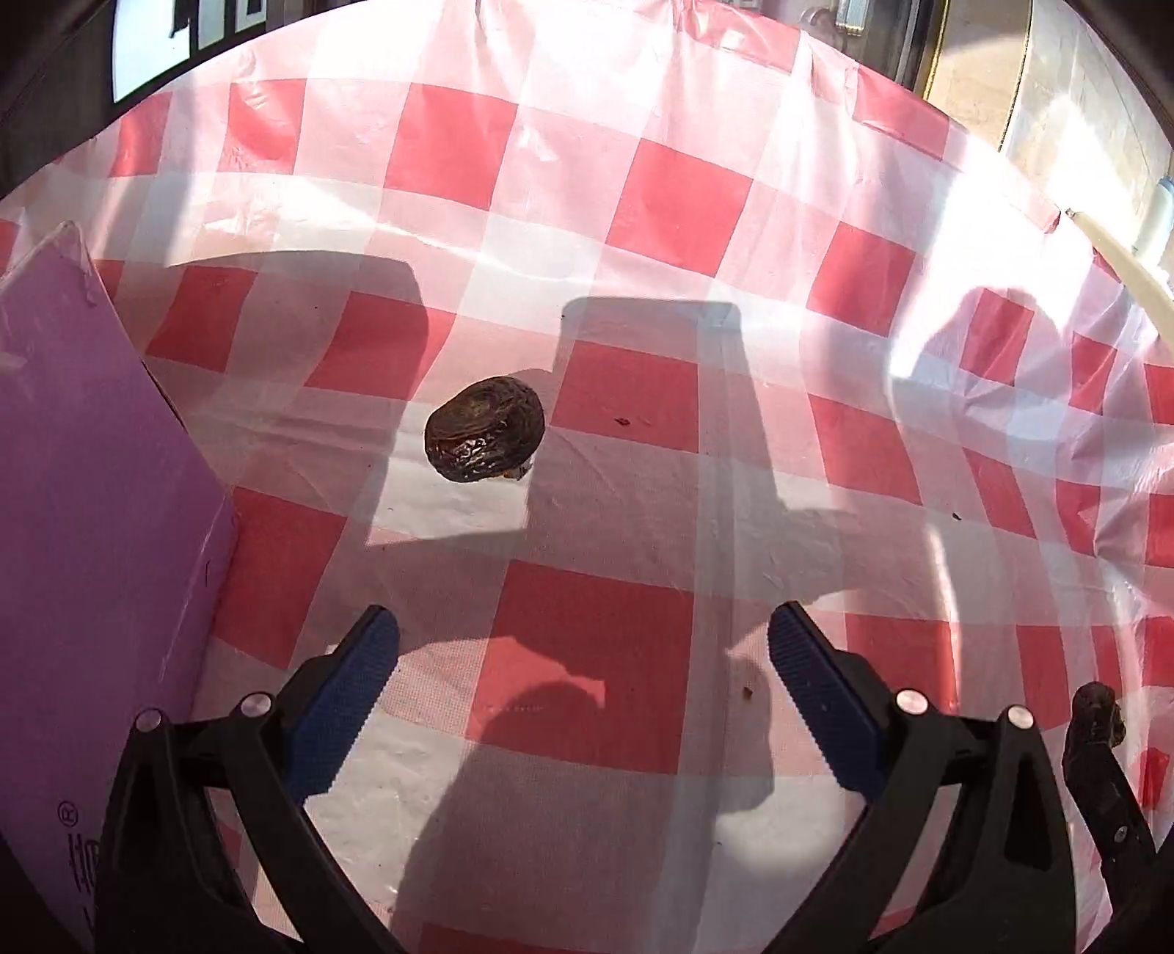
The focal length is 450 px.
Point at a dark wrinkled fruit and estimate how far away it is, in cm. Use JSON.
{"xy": [485, 439], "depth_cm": 12.7}
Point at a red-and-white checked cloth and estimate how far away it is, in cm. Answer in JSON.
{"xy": [661, 184], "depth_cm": 16.5}
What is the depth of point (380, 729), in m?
0.098
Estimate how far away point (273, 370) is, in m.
0.170
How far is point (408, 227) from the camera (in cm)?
17.8
